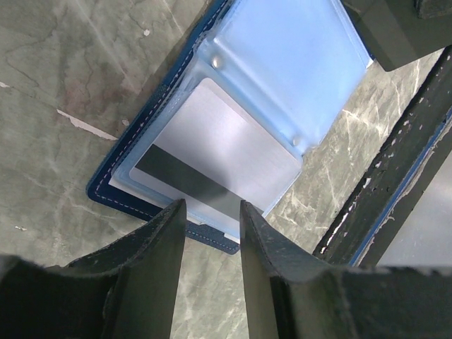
Operator: Along the viewing direction, how far away is the card holder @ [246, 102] in cm? Roughly is fine. Reply in plain English.
Robot: The card holder is at a depth of 14 cm.
Operator: aligned with the thin silver-grey credit card within 3 cm? Reply YES or NO.
Robot: YES
Operator: Would you say the card holder is left or right of the gripper? Reply in plain English.
Robot: For alignment with the card holder, the direction of travel is right.
Operator: How far away does the thin silver-grey credit card sit from the point where this was shot in cm? Roughly is fine. Reply in plain English.
Robot: The camera is separated from the thin silver-grey credit card by 15 cm.
